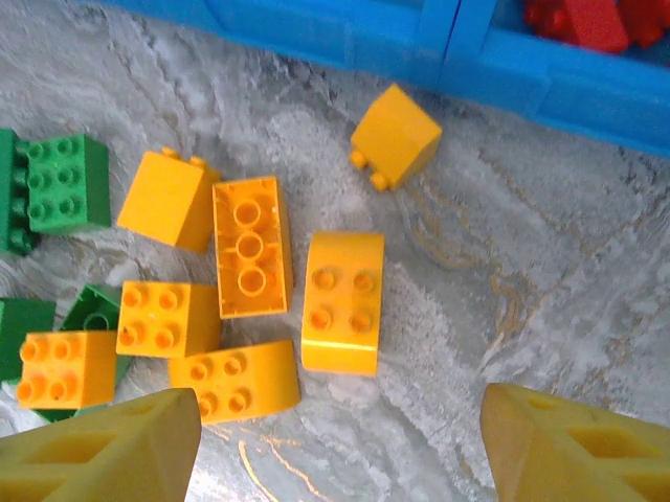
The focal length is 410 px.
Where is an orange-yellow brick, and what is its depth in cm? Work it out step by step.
Position in the image: (68, 365)
Endpoints: (66, 332), (66, 408)
Span in pixels = 408 - 332 = 76 px
Actual span: about 3.1 cm
Distance = focal length * actual span / span in pixels = 410 * 3.1 / 76 = 16.7 cm
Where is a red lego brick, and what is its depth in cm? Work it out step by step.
Position in the image: (584, 23)
Endpoints: (533, 26), (623, 26)
Span in pixels = 623 - 533 = 90 px
Actual span: about 4.0 cm
Distance = focal length * actual span / span in pixels = 410 * 4.0 / 90 = 18.2 cm
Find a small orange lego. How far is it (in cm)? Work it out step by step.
Position in the image: (396, 136)
Endpoints: (365, 115), (420, 169)
Span in pixels = sqrt((420 - 365)^2 + (169 - 115)^2) = 77 px
Actual span: about 3.7 cm
Distance = focal length * actual span / span in pixels = 410 * 3.7 / 77 = 19.7 cm
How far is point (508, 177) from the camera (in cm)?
20.3
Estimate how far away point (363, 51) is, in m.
0.18
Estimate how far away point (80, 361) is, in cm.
17.0
